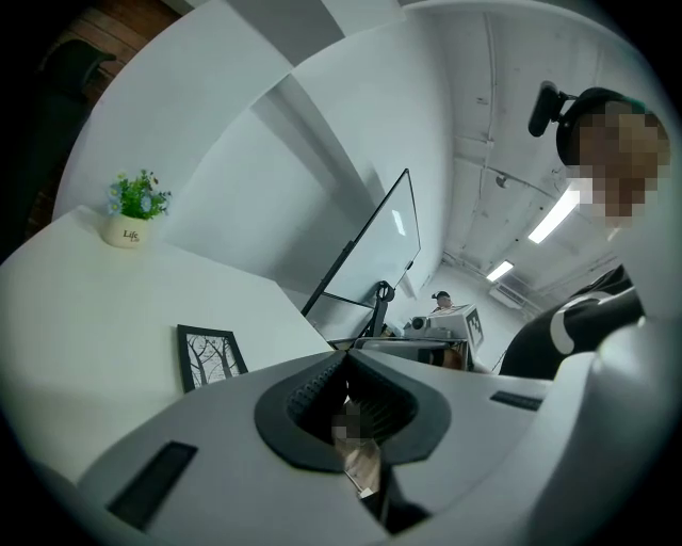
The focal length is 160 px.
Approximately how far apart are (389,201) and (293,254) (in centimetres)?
66.2

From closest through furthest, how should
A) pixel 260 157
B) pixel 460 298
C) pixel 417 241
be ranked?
pixel 260 157
pixel 417 241
pixel 460 298

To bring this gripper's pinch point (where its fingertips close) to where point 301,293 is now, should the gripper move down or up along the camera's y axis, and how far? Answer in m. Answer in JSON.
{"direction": "down", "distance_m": 0.110}

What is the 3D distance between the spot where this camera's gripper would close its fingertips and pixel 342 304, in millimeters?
1608

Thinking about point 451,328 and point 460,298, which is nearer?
point 451,328

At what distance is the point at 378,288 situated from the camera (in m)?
1.397

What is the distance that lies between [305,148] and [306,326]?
2.731ft

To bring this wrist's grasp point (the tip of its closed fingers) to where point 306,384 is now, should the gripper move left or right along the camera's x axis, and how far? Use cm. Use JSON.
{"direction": "left", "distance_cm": 2.6}

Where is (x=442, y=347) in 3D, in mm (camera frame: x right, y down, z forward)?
(101, 76, 139)

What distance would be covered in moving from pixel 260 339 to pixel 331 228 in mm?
884

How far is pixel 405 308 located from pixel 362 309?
100.68 inches

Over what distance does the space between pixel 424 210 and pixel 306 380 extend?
214.9 centimetres

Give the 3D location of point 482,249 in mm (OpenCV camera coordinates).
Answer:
(3294, -552, 3097)

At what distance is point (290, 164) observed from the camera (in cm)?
68.0

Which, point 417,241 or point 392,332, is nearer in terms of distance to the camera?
point 417,241

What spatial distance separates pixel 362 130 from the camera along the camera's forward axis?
0.673 m

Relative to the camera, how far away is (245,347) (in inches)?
11.56

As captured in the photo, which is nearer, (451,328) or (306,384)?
(306,384)

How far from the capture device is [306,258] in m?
1.063

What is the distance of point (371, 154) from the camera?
2.614 ft

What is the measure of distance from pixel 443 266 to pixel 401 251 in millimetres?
4078

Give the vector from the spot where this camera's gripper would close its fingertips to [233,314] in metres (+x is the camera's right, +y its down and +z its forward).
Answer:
(-0.286, 0.053, 0.247)

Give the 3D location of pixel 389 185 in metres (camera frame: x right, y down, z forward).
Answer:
(0.333, -0.628, 1.051)

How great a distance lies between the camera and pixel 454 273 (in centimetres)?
433.7

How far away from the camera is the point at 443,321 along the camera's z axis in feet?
0.610

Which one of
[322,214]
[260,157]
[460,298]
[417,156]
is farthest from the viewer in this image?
[460,298]

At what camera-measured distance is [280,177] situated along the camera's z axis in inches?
26.97
